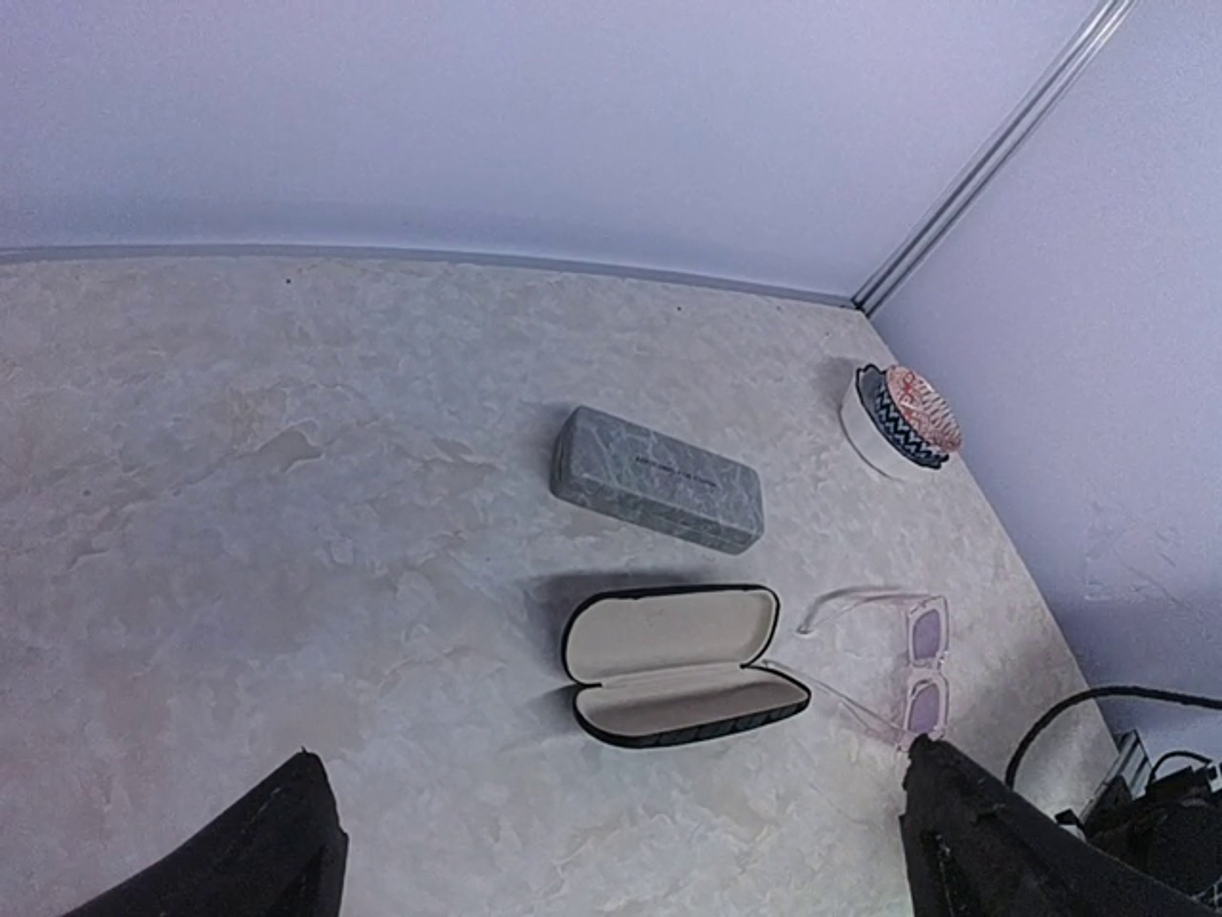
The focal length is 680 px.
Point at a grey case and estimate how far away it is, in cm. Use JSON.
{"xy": [621, 469], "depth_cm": 46.6}
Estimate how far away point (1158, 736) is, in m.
0.607
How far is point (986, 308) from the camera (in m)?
0.821
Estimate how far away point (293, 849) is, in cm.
7.8
